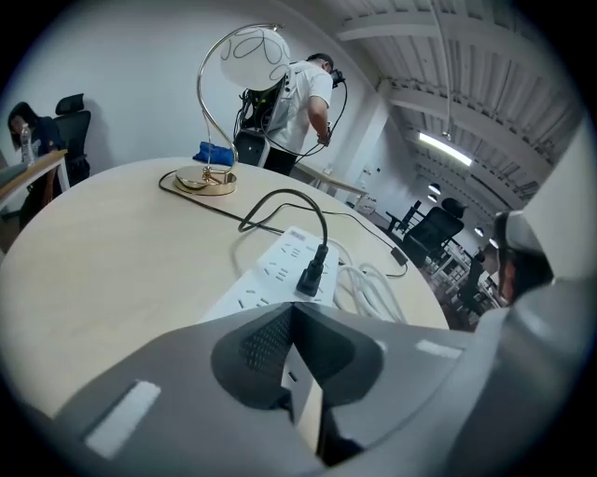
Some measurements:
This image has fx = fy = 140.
> Estimate the distance from the camera to the power strip at 270,270. Report lengths in cm. Return JSON.
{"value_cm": 13.2}
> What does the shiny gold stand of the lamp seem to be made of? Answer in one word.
Metal
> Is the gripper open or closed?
The gripper looks nearly closed, with its fingertips together at the far end.
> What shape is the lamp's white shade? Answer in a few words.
Round, like a globe
> What's the camera depth reading for the point at 417,231, in cm? Return JSON.
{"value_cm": 111.4}
